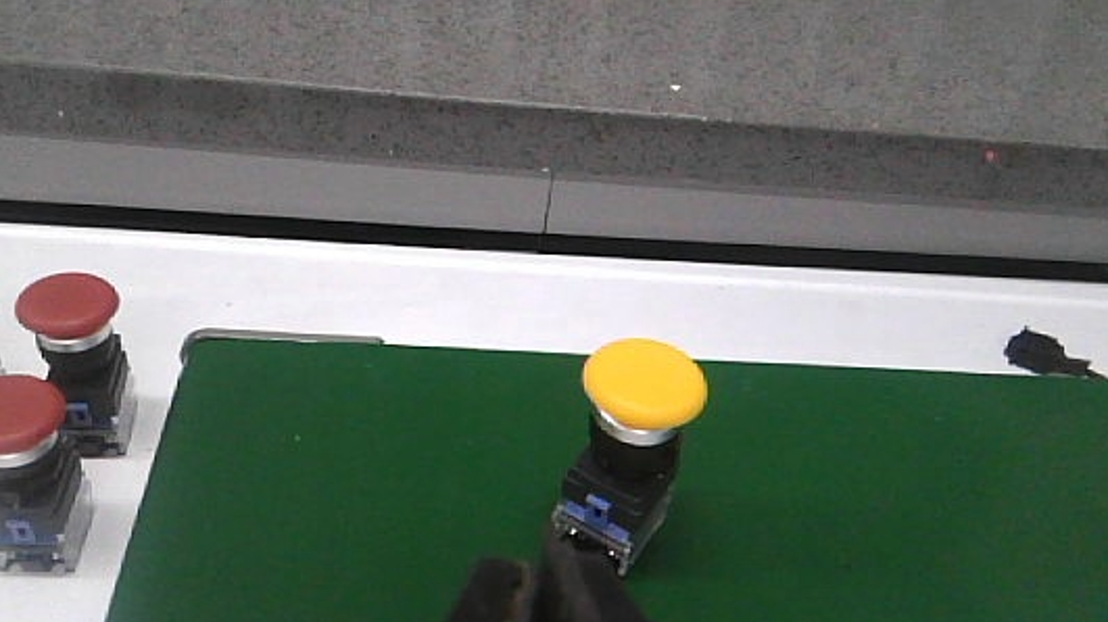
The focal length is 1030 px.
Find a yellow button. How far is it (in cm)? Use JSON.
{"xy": [643, 383], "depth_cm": 31.5}
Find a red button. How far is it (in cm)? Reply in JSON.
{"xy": [63, 307], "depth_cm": 41.2}
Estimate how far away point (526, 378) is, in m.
0.420
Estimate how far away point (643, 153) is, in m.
0.558
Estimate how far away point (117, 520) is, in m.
0.431
